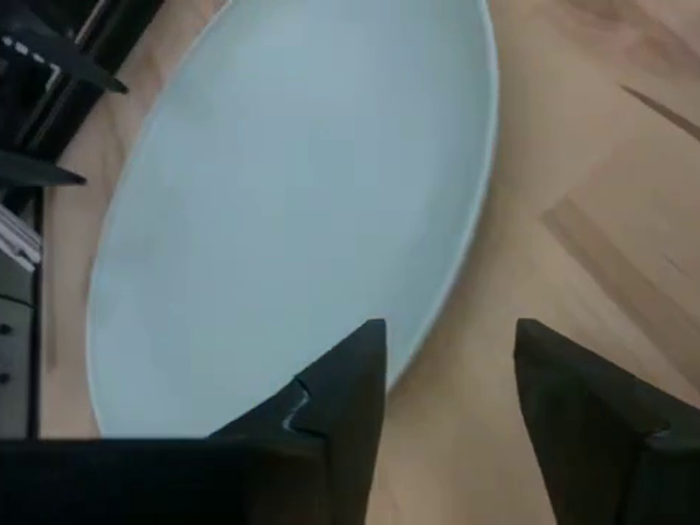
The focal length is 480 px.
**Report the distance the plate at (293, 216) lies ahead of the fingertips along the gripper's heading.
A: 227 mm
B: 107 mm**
B

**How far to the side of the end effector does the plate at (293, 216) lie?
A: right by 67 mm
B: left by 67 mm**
B

